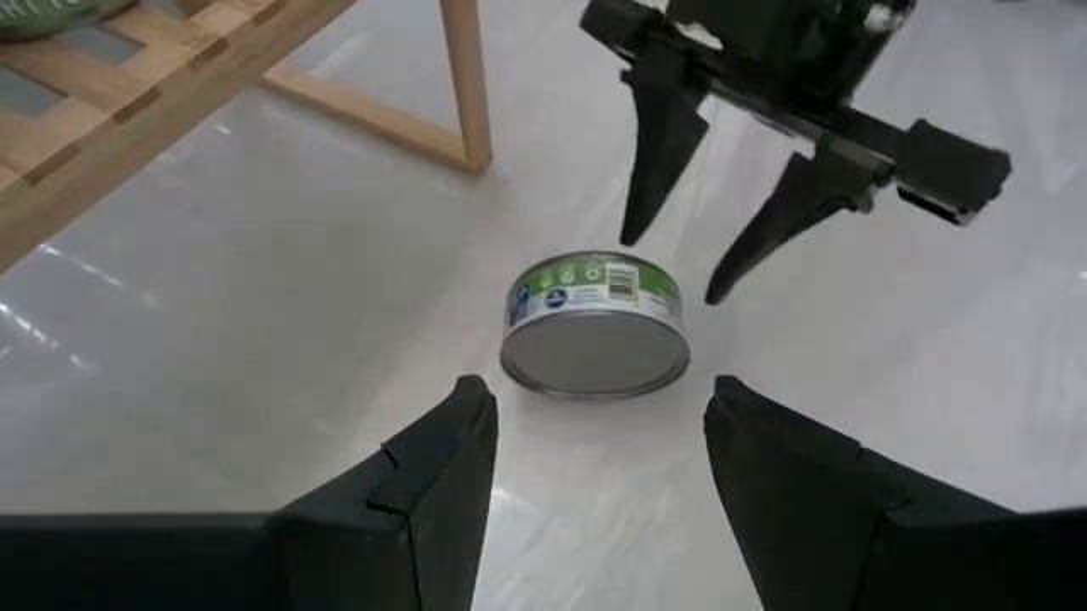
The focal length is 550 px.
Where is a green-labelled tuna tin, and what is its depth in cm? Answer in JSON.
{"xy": [595, 345], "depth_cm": 25.4}
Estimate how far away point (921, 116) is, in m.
0.451
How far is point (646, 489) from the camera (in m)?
0.286
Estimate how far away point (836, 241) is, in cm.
37.8
